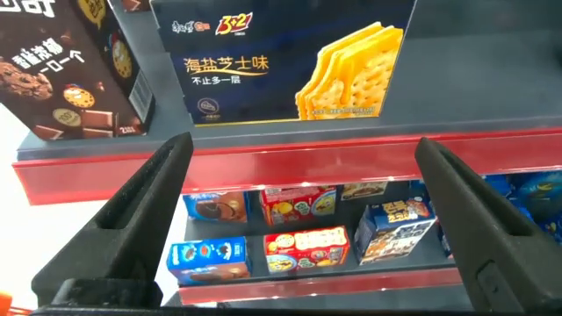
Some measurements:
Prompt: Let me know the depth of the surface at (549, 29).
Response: Approximately 0.337 metres.

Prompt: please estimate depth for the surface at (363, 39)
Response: Approximately 0.187 metres.

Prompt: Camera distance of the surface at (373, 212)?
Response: Approximately 0.461 metres.

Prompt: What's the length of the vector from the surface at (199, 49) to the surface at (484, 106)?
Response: Approximately 0.246 metres.

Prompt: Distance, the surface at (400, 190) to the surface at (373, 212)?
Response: Approximately 0.194 metres.

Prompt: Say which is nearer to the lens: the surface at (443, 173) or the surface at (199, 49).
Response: The surface at (443, 173).

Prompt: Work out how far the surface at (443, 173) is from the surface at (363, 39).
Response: Approximately 0.119 metres.

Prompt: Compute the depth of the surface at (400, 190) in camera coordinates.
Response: Approximately 0.620 metres.

